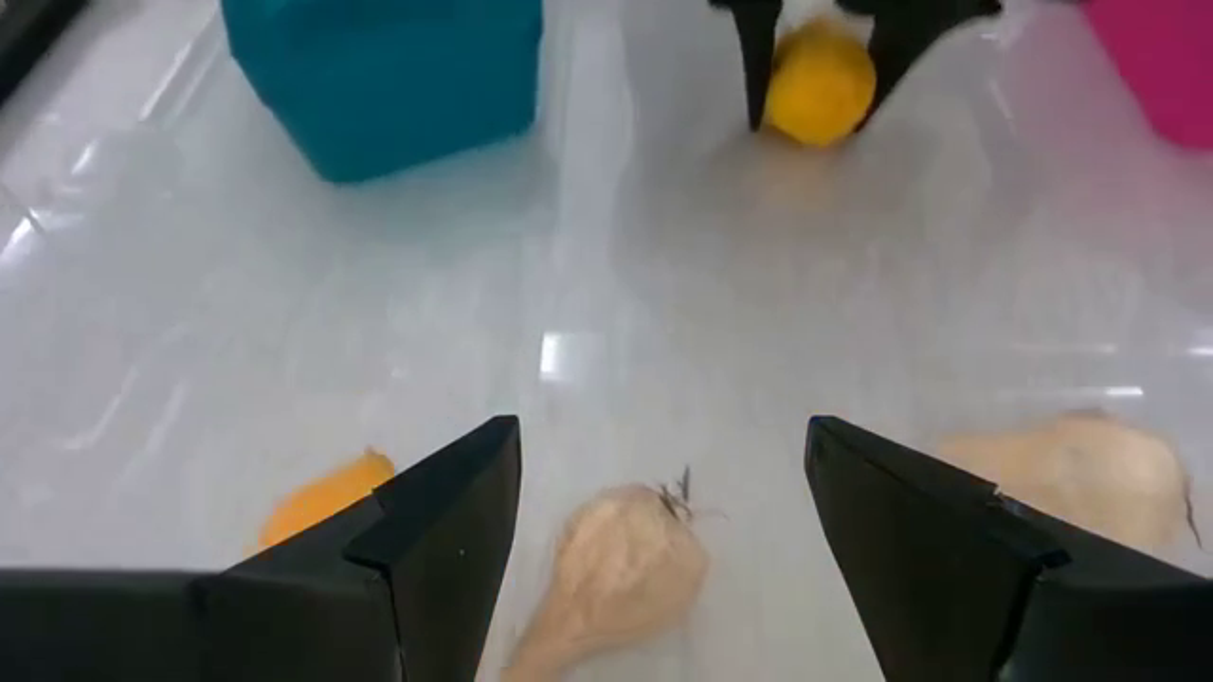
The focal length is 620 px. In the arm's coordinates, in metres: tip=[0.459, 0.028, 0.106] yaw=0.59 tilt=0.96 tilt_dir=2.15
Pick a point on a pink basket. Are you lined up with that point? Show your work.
Pink basket: at (1157, 31)
Spot straight below the gripper: (647, 564)
Gap right in the image ≈ 0.265 m
Gap up in the image ≈ 0.262 m
Image right, in the arm's axes = (cos(yaw), sin(yaw)) = (cos(0.59), sin(0.59)) = (0.831, 0.556)
Image up, in the arm's axes = (-sin(yaw), cos(yaw)) = (-0.556, 0.831)
Move = gap right × image right + gap up × image up = 0.265 × (0.831, 0.556) + 0.262 × (-0.556, 0.831) = (0.075, 0.365) m
Target = tip + move = (0.459, 0.028) + (0.075, 0.365) = (0.534, 0.393) m
Length of the move = √(0.075² + 0.365²) = 0.373 m
Lined up (within 0.02 m)? 0.373 ≥ 0.02, so no
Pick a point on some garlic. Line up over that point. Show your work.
Garlic: at (630, 571)
Spot straight below the gripper: (647, 564)
Gap right in the image ≈ -0.004 m
Gap up in the image ≈ -0.001 m
Image right, in the arm's axes = (cos(yaw), sin(yaw)) = (cos(0.59), sin(0.59)) = (0.831, 0.556)
Image up, in the arm's axes = (-sin(yaw), cos(yaw)) = (-0.556, 0.831)
Move = gap right × image right + gap up × image up = -0.004 × (0.831, 0.556) + (-0.001) × (-0.556, 0.831) = (-0.003, -0.003) m
Target = tip + move = (0.459, 0.028) + (-0.003, -0.003) = (0.456, 0.025) m
Length of the move = √((-0.003)² + (-0.003)²) = 0.004 m
Lined up to begin with (within 0.02 m)? 0.004 < 0.02, so yes
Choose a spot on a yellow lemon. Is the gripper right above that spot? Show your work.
Yellow lemon: at (823, 82)
Spot straight below the gripper: (647, 564)
Gap right in the image ≈ 0.082 m
Gap up in the image ≈ 0.199 m
Image right, in the arm's axes = (cos(yaw), sin(yaw)) = (cos(0.59), sin(0.59)) = (0.831, 0.556)
Image up, in the arm's axes = (-sin(yaw), cos(yaw)) = (-0.556, 0.831)
Move = gap right × image right + gap up × image up = 0.082 × (0.831, 0.556) + 0.199 × (-0.556, 0.831) = (-0.043, 0.211) m
Target = tip + move = (0.459, 0.028) + (-0.043, 0.211) = (0.416, 0.239) m
Length of the move = √((-0.043)² + 0.211²) = 0.215 m
Lined up (within 0.02 m)? 0.215 ≥ 0.02, so no
